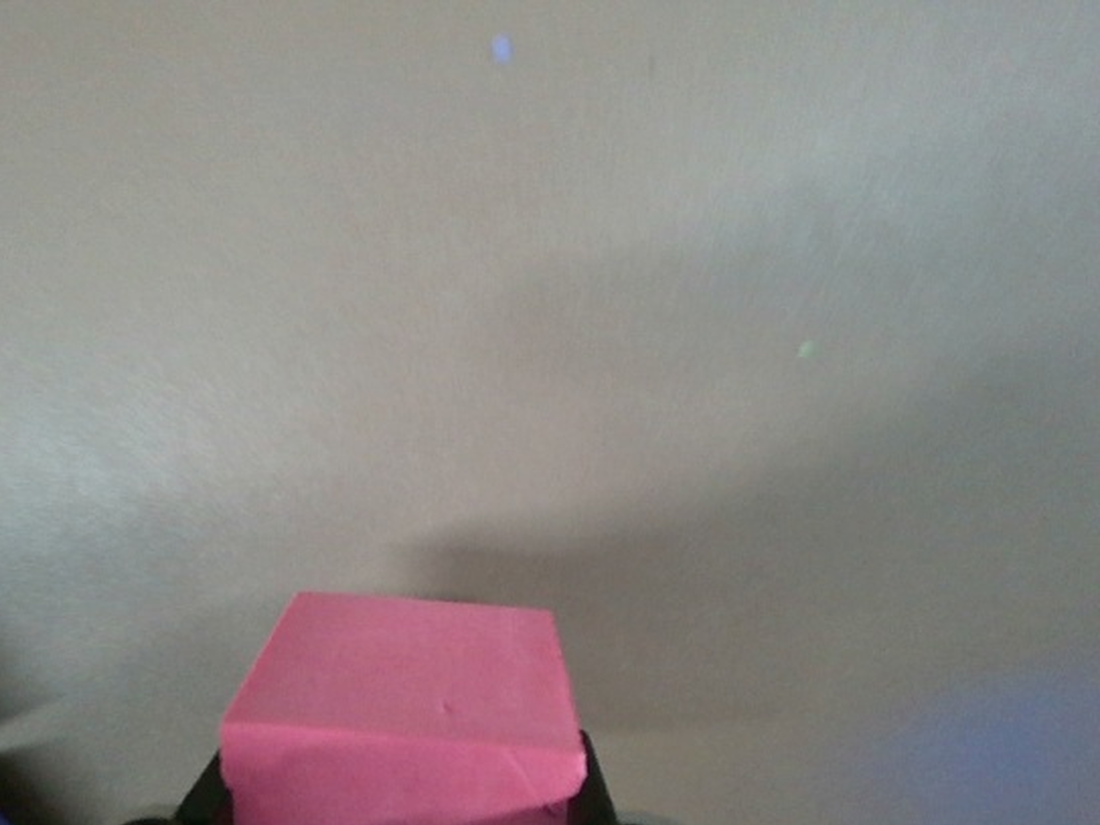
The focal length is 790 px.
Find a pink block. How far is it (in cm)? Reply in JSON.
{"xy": [404, 765], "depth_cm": 13.0}
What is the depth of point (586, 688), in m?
0.23
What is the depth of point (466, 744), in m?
0.13
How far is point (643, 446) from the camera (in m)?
0.22
